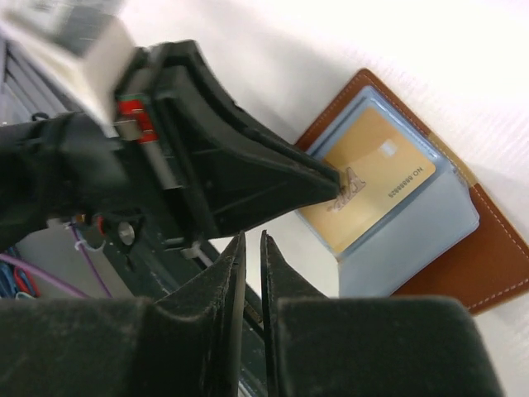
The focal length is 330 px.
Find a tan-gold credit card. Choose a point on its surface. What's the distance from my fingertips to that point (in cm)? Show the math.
Where the fingertips would meet: at (253, 243), depth ≈ 14.9 cm
Tan-gold credit card: at (381, 165), depth ≈ 19.5 cm
Ahead = object depth - fingertip depth = 19.5 - 14.9 = 4.6 cm
Right of the fingertips ≈ 7.5 cm
Down from the fingertips ≈ -4.0 cm
Total distance = sqrt(ahead^2 + right^2 + down^2) = sqrt(4.6^2 + 7.5^2 + (-4.0)^2) = 9.7 cm
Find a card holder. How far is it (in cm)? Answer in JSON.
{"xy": [483, 270], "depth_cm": 18.5}
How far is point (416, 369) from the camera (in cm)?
3.0
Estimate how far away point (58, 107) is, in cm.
44.4
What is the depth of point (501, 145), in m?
0.171
